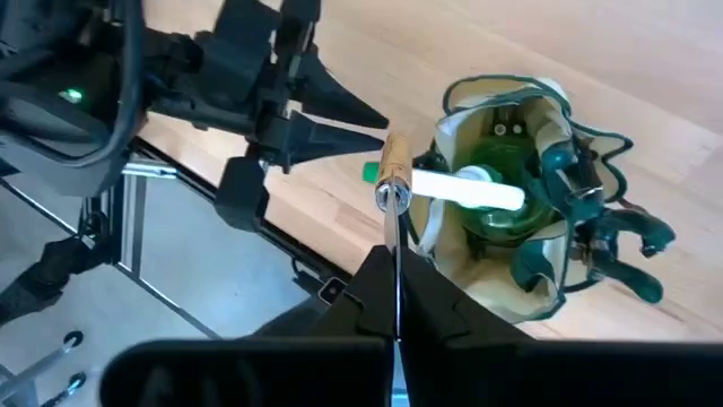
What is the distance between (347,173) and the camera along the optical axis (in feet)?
1.451

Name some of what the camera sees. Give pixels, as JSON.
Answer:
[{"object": "spray bottle", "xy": [497, 214]}]

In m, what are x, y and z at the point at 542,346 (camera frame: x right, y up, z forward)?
(0.019, -0.015, 0.037)

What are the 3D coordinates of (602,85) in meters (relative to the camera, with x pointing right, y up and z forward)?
(0.206, 0.099, 0.309)

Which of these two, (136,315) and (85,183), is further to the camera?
(136,315)

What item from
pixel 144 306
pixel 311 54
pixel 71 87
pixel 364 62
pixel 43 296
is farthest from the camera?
pixel 144 306

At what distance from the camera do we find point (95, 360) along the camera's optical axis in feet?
10.065

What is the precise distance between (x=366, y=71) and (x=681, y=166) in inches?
11.73

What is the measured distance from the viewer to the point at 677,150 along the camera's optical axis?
0.305 metres

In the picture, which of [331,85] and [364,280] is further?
[331,85]

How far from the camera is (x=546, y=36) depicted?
0.313m

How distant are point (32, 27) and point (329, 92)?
0.564 ft

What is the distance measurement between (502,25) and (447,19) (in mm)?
49

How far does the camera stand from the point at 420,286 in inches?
3.09

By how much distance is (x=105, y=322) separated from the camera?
274.6 cm

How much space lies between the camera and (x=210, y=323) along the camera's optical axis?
218.1 centimetres

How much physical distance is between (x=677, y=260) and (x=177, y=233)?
2.111 meters

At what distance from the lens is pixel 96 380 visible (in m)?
3.138
